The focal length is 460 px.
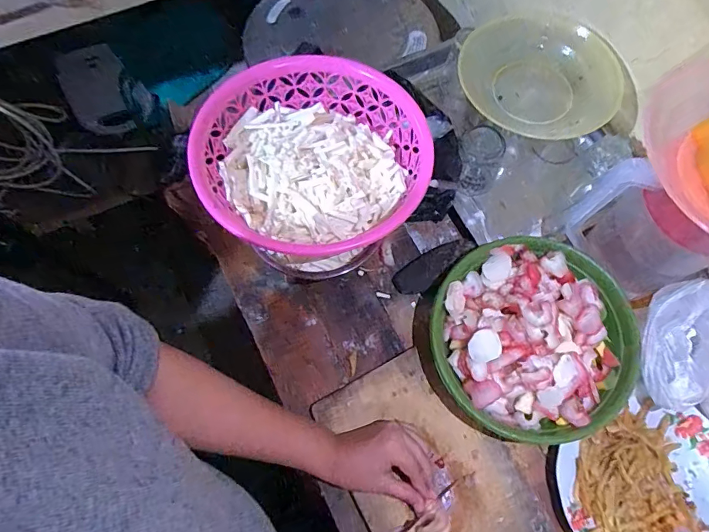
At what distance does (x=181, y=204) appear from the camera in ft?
4.326

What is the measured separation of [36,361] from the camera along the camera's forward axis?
0.234 m

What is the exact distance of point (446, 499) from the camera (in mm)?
518

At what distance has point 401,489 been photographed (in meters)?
0.491

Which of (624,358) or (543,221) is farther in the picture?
(543,221)

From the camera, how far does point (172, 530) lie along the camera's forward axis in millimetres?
250

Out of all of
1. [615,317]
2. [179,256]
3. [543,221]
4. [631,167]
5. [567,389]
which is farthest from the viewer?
[179,256]

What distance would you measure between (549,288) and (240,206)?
1.246 ft

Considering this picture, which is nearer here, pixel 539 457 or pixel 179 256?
pixel 539 457

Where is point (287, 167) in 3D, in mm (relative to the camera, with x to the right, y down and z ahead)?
(-74, -111, 527)

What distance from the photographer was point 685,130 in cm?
42.9

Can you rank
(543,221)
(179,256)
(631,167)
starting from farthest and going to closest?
(179,256) → (543,221) → (631,167)

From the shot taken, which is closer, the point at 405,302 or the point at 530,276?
the point at 530,276

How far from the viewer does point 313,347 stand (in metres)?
0.607

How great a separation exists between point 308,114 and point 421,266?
0.794 ft

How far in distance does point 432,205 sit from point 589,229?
22.6 cm

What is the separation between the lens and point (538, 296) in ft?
1.769

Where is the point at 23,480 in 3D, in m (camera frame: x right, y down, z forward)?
(-0.138, 0.090, 0.207)

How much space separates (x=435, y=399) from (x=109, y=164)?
129.5cm

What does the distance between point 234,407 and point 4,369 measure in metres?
0.267

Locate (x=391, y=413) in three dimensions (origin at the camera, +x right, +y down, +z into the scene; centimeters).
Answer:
(4.6, 17.9, 55.5)

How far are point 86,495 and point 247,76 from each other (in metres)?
0.471

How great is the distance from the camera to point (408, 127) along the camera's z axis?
56.0 cm
